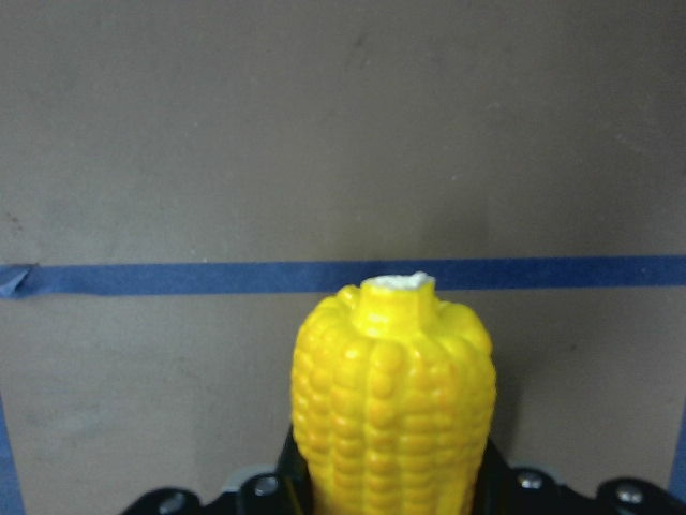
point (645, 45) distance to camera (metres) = 0.134
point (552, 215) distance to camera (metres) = 0.147
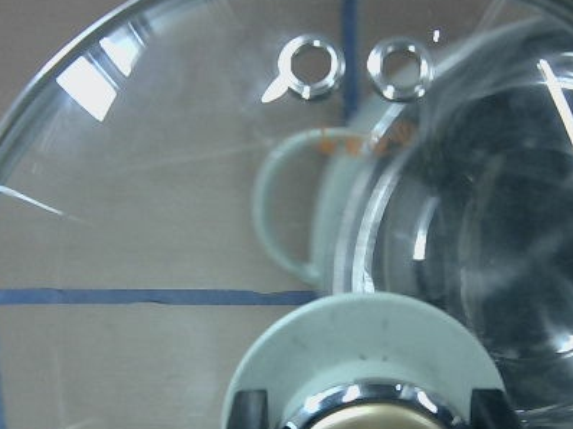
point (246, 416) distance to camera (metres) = 0.136
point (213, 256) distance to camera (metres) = 0.435
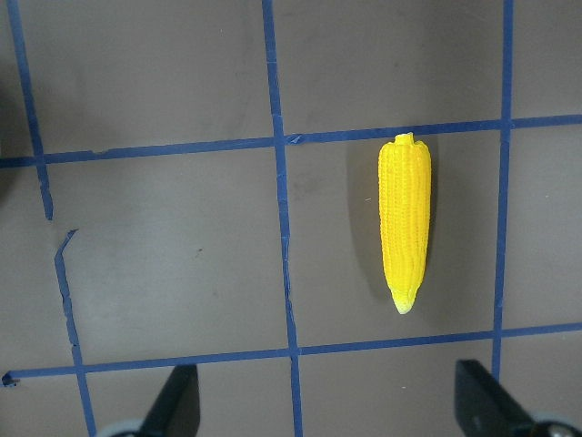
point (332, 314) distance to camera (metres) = 0.475
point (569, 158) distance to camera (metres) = 0.447
